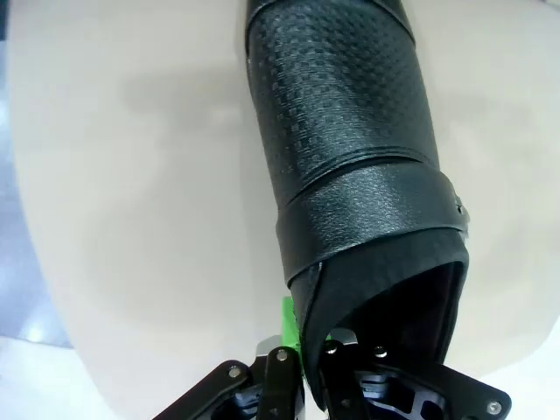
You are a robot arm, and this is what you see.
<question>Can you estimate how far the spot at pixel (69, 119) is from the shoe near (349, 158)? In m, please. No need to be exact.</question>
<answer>0.16 meters</answer>
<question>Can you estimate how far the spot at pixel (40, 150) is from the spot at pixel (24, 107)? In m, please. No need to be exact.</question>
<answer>0.03 meters</answer>
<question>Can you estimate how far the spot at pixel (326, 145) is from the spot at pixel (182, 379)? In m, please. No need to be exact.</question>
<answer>0.24 meters</answer>
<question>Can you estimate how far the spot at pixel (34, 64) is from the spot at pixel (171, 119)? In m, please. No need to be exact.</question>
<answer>0.10 meters</answer>
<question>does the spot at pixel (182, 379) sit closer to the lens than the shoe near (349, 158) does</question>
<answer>no</answer>
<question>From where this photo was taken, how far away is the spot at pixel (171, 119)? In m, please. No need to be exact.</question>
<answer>0.16 meters</answer>
